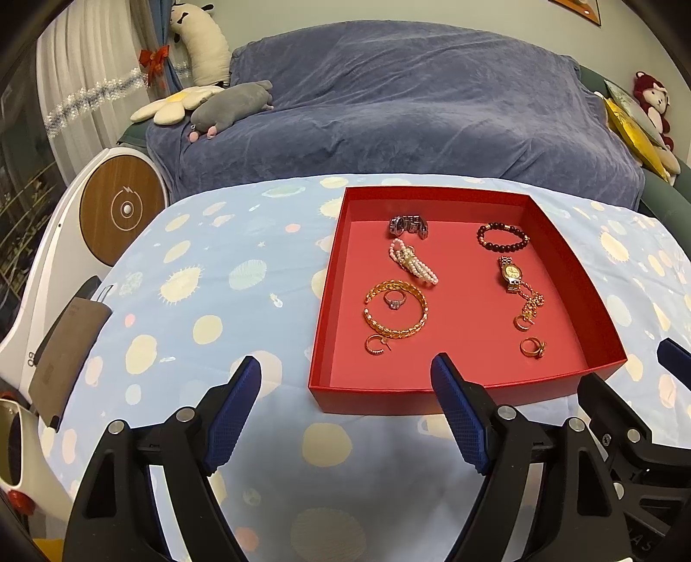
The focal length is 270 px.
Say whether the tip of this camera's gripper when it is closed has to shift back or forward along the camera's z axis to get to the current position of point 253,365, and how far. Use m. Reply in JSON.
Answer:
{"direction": "back", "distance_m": 0.025}

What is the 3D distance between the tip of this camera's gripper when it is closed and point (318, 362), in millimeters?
40

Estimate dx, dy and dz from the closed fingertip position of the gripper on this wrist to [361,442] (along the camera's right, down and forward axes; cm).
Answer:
(1.0, 6.9, 3.1)

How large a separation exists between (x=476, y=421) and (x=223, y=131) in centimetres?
122.1

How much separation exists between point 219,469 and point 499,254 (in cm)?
34.3

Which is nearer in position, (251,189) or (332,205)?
(332,205)

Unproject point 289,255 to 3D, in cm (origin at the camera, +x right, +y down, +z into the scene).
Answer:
(-6.6, -4.1, 30.2)

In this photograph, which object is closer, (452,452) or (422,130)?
(452,452)

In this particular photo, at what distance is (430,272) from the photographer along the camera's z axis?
253 millimetres

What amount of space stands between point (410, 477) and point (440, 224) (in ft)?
0.920

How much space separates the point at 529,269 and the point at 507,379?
0.143 metres

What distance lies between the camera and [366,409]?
0.164 m

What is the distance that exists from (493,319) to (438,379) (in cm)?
14.9

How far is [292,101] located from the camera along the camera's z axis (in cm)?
105.4

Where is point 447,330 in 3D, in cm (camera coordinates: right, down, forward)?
(8.5, 3.4, 21.5)

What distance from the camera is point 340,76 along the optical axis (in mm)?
957

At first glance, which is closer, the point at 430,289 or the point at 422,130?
the point at 430,289

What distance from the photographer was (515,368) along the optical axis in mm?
182

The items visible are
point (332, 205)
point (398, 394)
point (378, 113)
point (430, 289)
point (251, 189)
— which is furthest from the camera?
point (378, 113)

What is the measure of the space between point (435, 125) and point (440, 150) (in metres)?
0.088

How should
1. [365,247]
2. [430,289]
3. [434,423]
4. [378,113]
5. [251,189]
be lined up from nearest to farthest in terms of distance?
[434,423]
[430,289]
[365,247]
[251,189]
[378,113]

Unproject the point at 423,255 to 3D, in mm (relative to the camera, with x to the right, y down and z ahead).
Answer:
(83, -39, 281)

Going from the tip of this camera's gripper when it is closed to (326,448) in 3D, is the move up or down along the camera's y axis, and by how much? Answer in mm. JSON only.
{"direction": "down", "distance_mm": 73}

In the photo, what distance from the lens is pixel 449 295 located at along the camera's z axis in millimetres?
240

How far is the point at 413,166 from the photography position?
0.793 metres

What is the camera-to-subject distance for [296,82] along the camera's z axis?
1061mm

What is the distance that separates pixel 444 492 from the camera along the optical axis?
129mm
